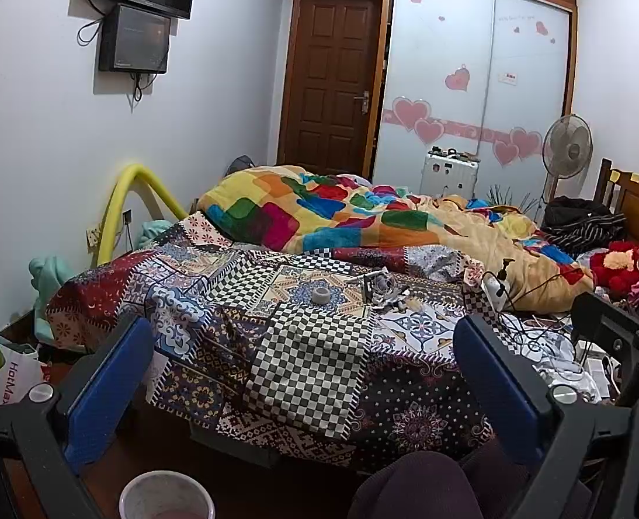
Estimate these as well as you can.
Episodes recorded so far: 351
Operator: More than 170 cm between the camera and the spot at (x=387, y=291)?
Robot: no
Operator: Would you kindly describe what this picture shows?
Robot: A cluttered bedroom with a bed under colourful patterned covers, a fan and wardrobe behind it, and dark gripper parts with blue pads in the foreground.
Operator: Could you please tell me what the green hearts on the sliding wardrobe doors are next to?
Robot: The hearts on the wardrobe doors are actually pink, and they sit along a pink band.
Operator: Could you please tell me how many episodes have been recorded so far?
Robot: 351 episodes
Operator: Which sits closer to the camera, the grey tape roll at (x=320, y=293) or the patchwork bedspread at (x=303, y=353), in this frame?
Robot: the patchwork bedspread
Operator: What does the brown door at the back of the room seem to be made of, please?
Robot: It looks like wood.
